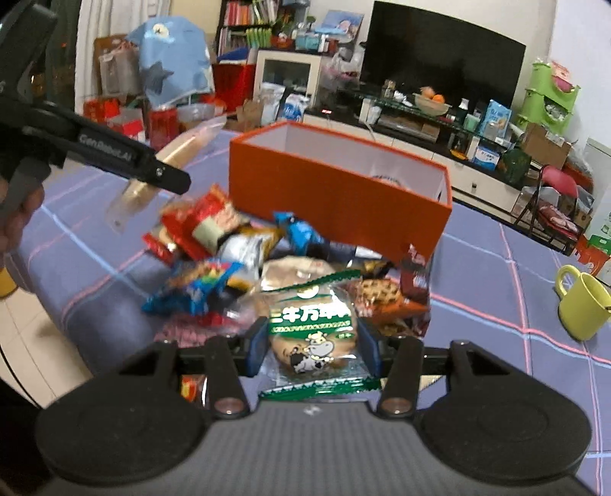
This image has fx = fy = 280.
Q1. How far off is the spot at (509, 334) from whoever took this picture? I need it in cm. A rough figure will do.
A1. 28 centimetres

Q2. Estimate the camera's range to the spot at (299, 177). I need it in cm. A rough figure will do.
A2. 33 centimetres

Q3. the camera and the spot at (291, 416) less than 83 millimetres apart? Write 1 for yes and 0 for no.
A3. 1

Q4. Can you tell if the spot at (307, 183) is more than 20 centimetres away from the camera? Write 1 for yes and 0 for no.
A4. 1

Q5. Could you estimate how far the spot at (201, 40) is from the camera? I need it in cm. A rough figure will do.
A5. 124 centimetres

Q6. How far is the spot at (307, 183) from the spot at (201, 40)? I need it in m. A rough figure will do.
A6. 1.65 metres

